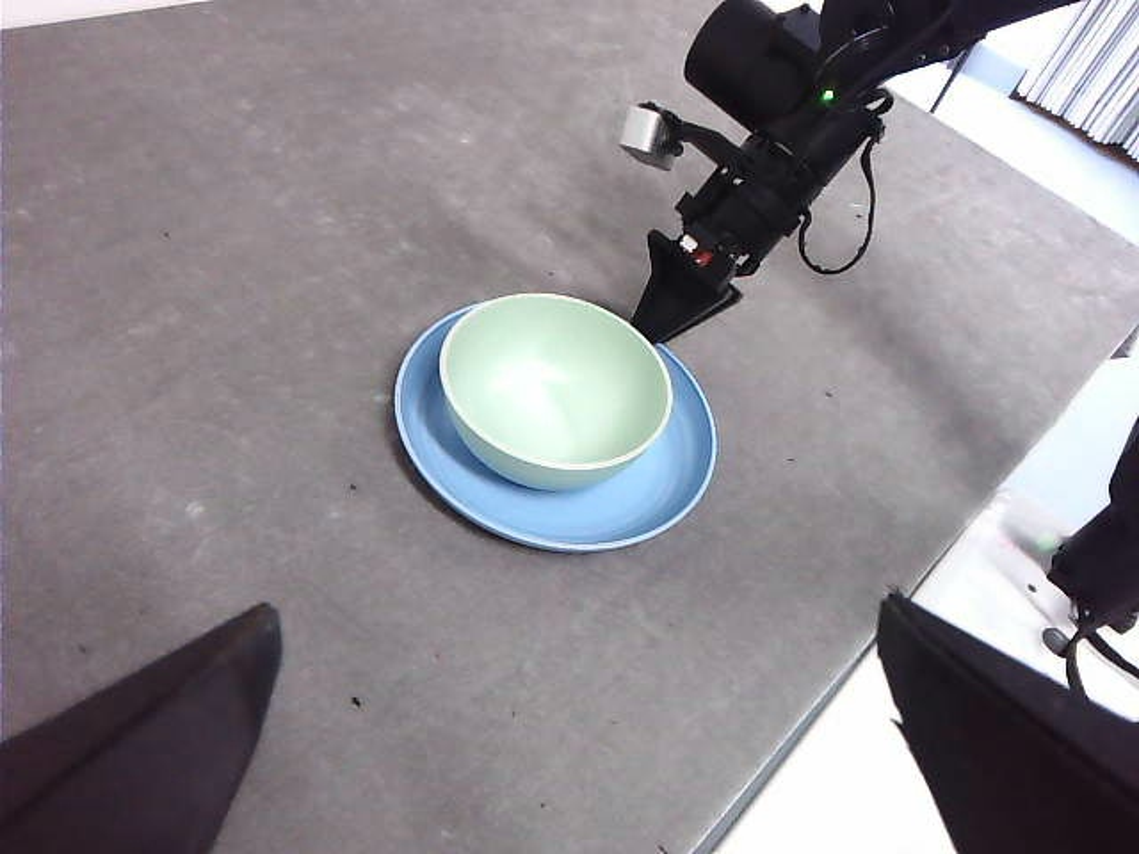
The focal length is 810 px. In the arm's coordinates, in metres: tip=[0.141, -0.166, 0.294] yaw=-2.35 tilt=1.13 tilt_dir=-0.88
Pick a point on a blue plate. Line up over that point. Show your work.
Blue plate: at (634, 506)
Going straight down, the gripper lands: below the image
Offset right in the image ≈ 0.082 m
Offset up in the image ≈ 0.236 m
Image right, in the arm's axes = (cos(yaw), sin(yaw)) = (cos(-2.35), sin(-2.35)) = (-0.703, -0.711)
Image up, in the arm's axes = (-sin(yaw), cos(yaw)) = (0.711, -0.703)
Move = offset right × image right + offset up × image up = 0.082 × (-0.703, -0.711) + 0.236 × (0.711, -0.703) = (0.110, -0.224) m
Target = tip + move = (0.141, -0.166) + (0.110, -0.224) = (0.251, -0.390) m
Distance to move = √(0.110² + (-0.224)²) = 0.250 m
Lined up before the move (within 0.02 m)? 0.250 ≥ 0.02, so no
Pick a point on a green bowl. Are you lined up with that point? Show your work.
Green bowl: at (556, 390)
Going straight down, the gripper lands: below the image
Offset right in the image ≈ 0.032 m
Offset up in the image ≈ 0.314 m
Image right, in the arm's axes = (cos(yaw), sin(yaw)) = (cos(-2.35), sin(-2.35)) = (-0.703, -0.711)
Image up, in the arm's axes = (-sin(yaw), cos(yaw)) = (0.711, -0.703)
Move = offset right × image right + offset up × image up = 0.032 × (-0.703, -0.711) + 0.314 × (0.711, -0.703) = (0.201, -0.243) m
Target = tip + move = (0.141, -0.166) + (0.201, -0.243) = (0.342, -0.409) m
Distance to move = √(0.201² + (-0.243)²) = 0.315 m
Lined up (within 0.02 m)? 0.315 ≥ 0.02, so no
